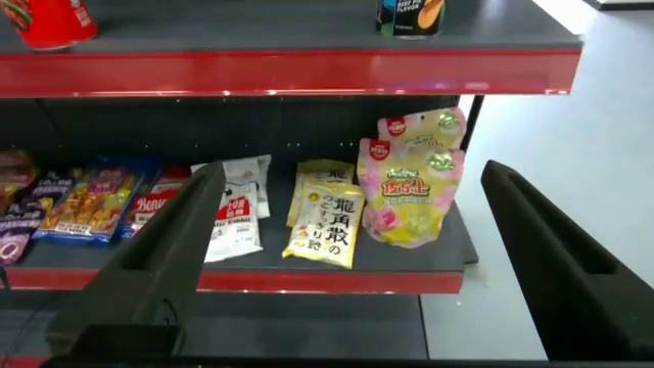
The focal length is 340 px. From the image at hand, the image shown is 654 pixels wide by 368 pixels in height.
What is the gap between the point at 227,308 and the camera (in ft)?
3.219

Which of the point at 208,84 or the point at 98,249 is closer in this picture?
the point at 208,84

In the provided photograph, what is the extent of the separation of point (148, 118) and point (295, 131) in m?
0.323

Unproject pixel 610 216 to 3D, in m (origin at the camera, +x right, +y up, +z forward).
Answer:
(1.140, -0.123, 1.347)

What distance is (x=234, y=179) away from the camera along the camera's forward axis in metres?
0.707

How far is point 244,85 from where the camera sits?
12.54 inches

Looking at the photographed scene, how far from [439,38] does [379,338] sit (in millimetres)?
838

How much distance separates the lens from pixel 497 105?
5.723ft

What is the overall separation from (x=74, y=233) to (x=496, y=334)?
3.698 ft

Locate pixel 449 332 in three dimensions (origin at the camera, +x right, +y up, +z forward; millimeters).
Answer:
(369, -446, 1013)

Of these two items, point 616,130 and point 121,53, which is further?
point 616,130

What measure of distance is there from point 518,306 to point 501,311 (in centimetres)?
6.4

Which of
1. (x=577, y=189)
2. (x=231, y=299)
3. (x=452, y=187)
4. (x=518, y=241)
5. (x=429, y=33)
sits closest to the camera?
(x=518, y=241)

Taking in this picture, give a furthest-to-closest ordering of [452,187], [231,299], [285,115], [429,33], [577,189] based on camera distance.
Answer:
[577,189] > [231,299] > [285,115] > [452,187] > [429,33]

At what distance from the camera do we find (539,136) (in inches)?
63.37

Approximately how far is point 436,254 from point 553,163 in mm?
1221

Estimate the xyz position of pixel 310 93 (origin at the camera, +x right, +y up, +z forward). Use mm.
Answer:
(-16, 88, 320)

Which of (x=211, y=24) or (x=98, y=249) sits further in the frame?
(x=98, y=249)

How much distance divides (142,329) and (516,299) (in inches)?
49.63

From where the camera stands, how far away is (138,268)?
0.254 ft

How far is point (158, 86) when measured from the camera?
0.322 m

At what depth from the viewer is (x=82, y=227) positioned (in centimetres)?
65.8

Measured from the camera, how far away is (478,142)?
1575 millimetres
